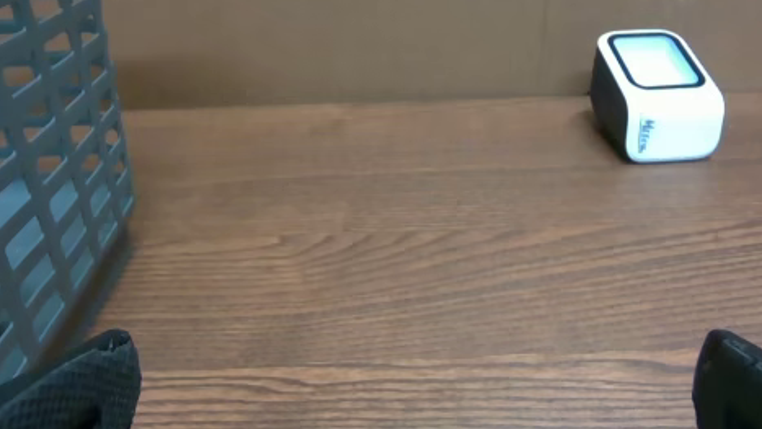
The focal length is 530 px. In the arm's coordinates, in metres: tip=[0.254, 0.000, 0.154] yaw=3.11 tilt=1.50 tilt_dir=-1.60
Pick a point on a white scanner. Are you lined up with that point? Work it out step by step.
White scanner: pixel (661, 93)
Where the gripper would land if it went straight down: below the image
Gap right in the image ≈ 0.224 m
Gap up in the image ≈ 0.375 m
Image right, in the arm's axes = (cos(yaw), sin(yaw)) = (cos(3.11), sin(3.11)) = (-1.000, 0.032)
Image up, in the arm's axes = (-sin(yaw), cos(yaw)) = (-0.032, -1.000)
Move = gap right × image right + gap up × image up = 0.224 × (-1.000, 0.032) + 0.375 × (-0.032, -1.000) = (-0.236, -0.368) m
New position = tip + move = (0.254, 0.000) + (-0.236, -0.368) = (0.018, -0.368) m
Distance to move = √((-0.236)² + (-0.368)²) = 0.437 m
Lined up (within 0.02 m)? 0.437 ≥ 0.02, so no
